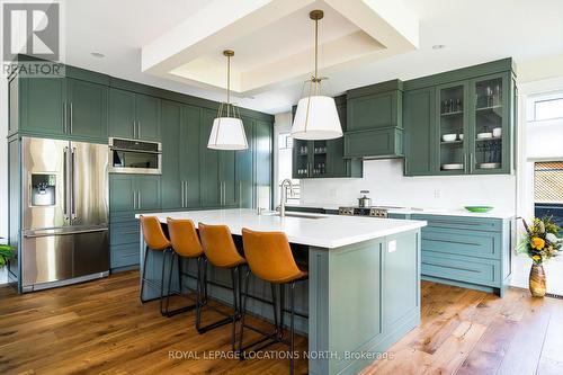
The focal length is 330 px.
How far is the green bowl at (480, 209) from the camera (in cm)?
391.6
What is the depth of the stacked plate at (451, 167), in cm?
415.2
